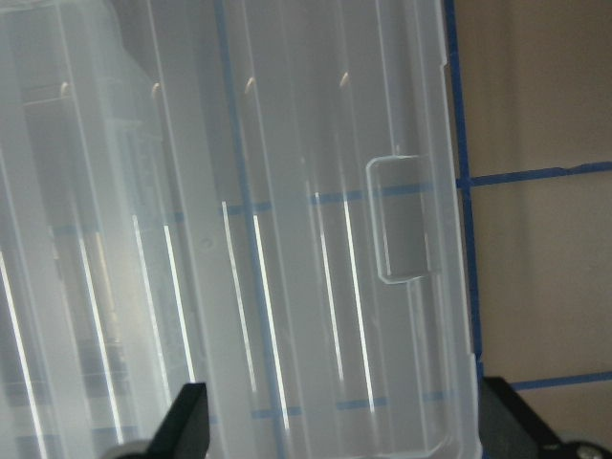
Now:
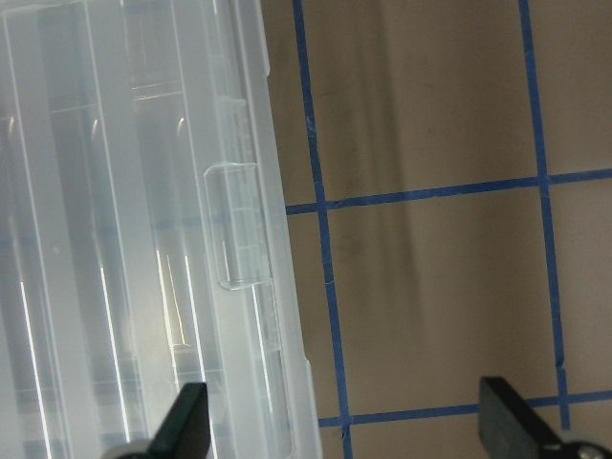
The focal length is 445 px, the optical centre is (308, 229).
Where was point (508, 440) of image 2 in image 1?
on the gripper
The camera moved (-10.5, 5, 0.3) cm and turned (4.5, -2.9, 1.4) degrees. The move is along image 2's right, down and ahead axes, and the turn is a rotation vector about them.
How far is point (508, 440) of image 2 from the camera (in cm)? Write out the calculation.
Match in image 1: it moves with the camera, so can't triangulate
Depth ≈ 12.3 cm
